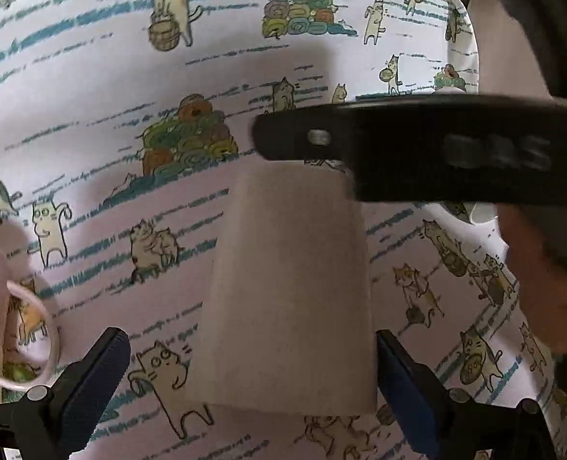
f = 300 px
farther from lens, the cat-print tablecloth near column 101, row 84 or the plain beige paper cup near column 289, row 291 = The cat-print tablecloth
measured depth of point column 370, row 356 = 3.8 in
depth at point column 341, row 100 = 10.8 in
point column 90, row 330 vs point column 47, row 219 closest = Point column 90, row 330
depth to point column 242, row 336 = 3.9 in
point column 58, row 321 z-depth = 5.1 in
